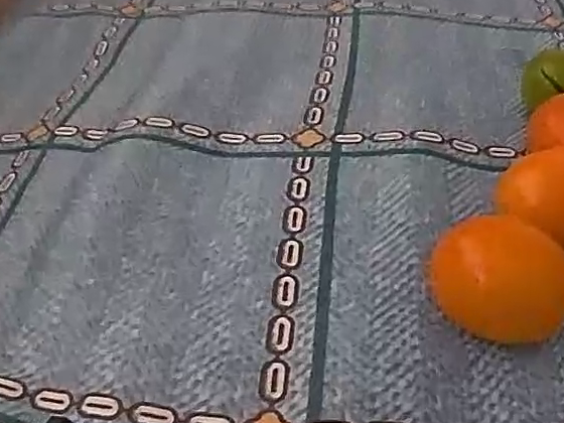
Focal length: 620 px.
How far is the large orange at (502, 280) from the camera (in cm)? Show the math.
True size ≈ 3.4 cm
Edges: (475, 334), (530, 225)
Apparent size = √((530 − 475)² + (334 − 225)²) = 122 px
Distance from the camera = focal length × true size / apparent size = 620 × 3.4 / 122 = 17.3 cm
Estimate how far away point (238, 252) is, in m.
0.204
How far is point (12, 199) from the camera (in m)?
0.223
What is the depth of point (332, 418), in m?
0.161
